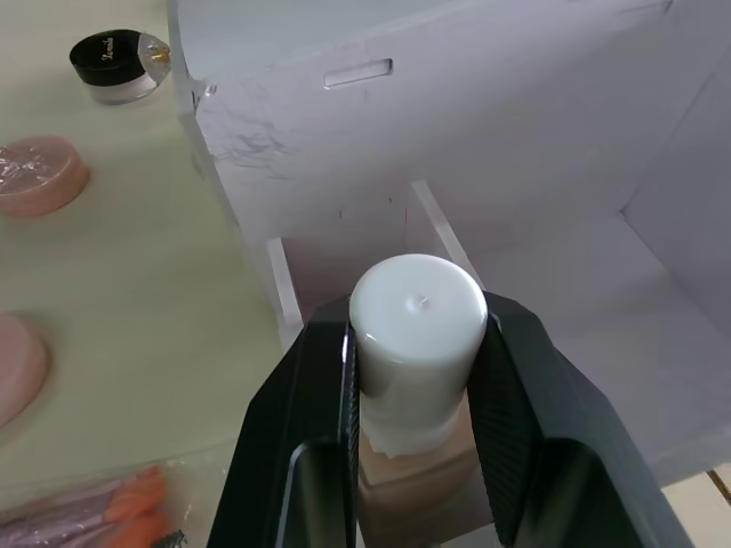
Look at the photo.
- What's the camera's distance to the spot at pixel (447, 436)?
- 4.0 in
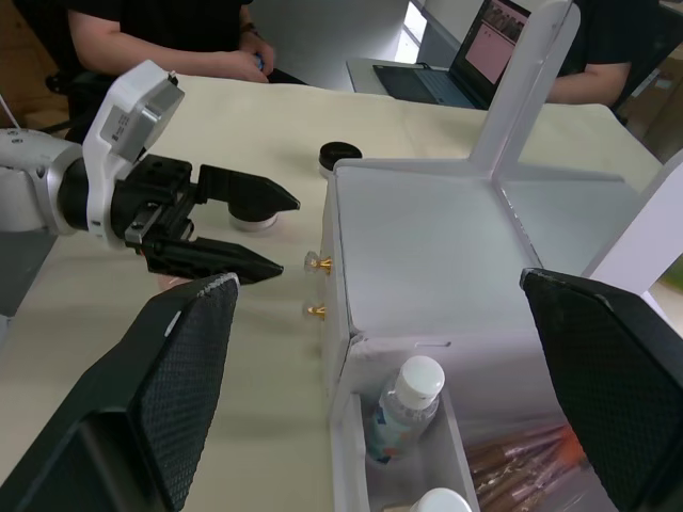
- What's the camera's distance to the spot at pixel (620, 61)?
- 33.2 in
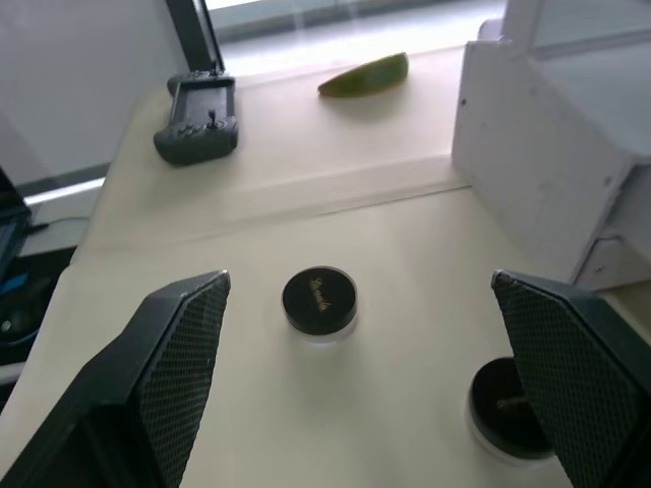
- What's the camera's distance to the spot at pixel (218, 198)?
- 16.5 in
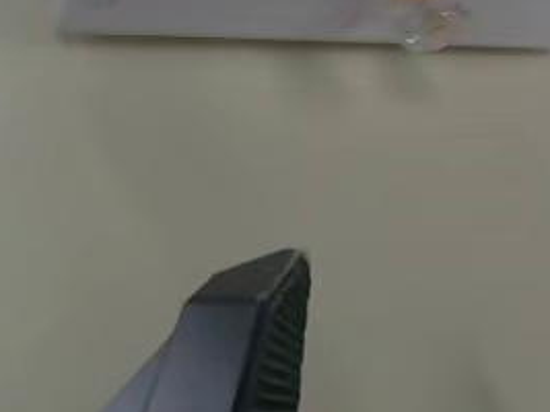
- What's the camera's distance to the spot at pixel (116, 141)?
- 5.9 in
